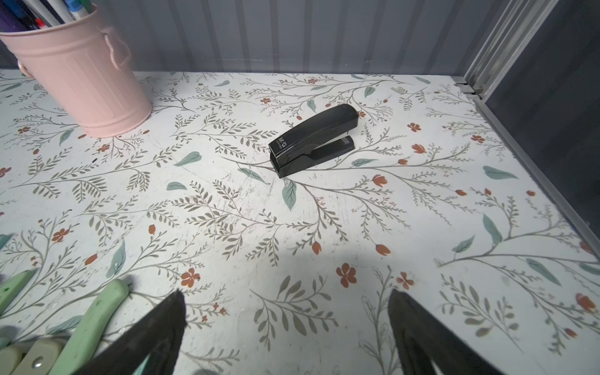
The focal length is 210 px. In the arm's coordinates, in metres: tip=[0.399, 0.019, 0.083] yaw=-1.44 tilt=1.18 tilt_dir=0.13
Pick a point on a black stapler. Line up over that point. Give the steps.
Black stapler: at (314, 139)
Spot straight below the gripper: (292, 333)
Offset right in the image ≈ 0.020 m
Offset up in the image ≈ 0.154 m
Image right, in the arm's axes = (cos(yaw), sin(yaw)) = (cos(-1.44), sin(-1.44)) = (0.130, -0.991)
Image up, in the arm's axes = (-sin(yaw), cos(yaw)) = (0.991, 0.130)
Move = offset right × image right + offset up × image up = 0.020 × (0.130, -0.991) + 0.154 × (0.991, 0.130) = (0.155, 0.000) m
Target = tip + move = (0.399, 0.019) + (0.155, 0.000) = (0.554, 0.019) m
Length of the move = √(0.155² + 0.000²) = 0.155 m
Lined up before the move (within 0.02 m)? 0.155 ≥ 0.02, so no
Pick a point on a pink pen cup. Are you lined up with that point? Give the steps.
Pink pen cup: at (74, 74)
Spot straight below the gripper: (292, 333)
Offset right in the image ≈ -0.240 m
Offset up in the image ≈ 0.206 m
Image right, in the arm's axes = (cos(yaw), sin(yaw)) = (cos(-1.44), sin(-1.44)) = (0.130, -0.991)
Image up, in the arm's axes = (-sin(yaw), cos(yaw)) = (0.991, 0.130)
Move = offset right × image right + offset up × image up = -0.240 × (0.130, -0.991) + 0.206 × (0.991, 0.130) = (0.173, 0.265) m
Target = tip + move = (0.399, 0.019) + (0.173, 0.265) = (0.572, 0.284) m
Length of the move = √(0.173² + 0.265²) = 0.316 m
Lined up (within 0.02 m)? 0.316 ≥ 0.02, so no
